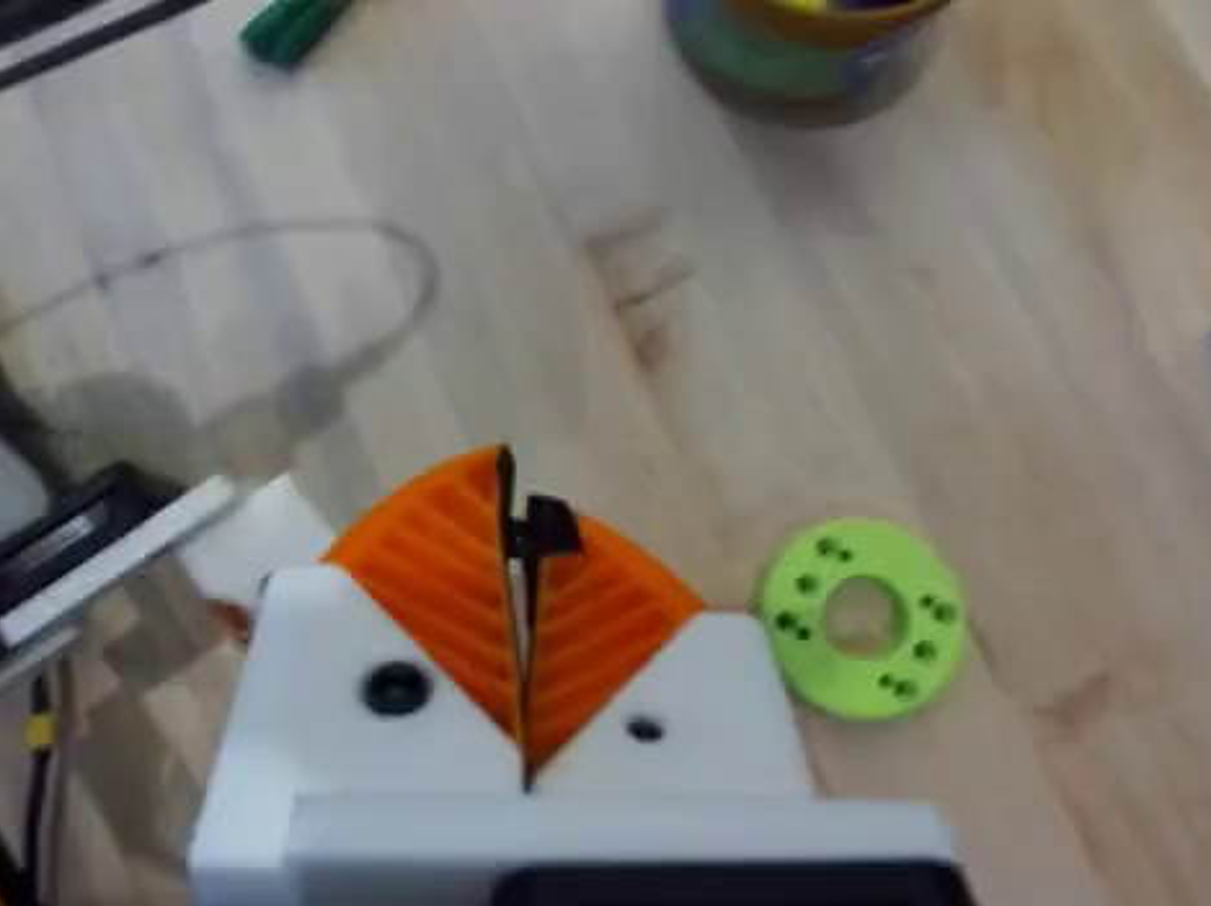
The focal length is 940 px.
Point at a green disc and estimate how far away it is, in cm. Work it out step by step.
Position in the image: (884, 685)
Edges: (789, 545), (935, 691)
Apparent span = √((935 - 789)² + (691 - 545)²) = 206 px
Real span ≈ 8.7 cm
Distance from the camera = focal length · real span / apparent span = 940 · 8.7 / 206 = 39.7 cm
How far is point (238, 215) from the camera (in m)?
0.470
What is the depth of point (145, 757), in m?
0.431
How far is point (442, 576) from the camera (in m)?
0.166
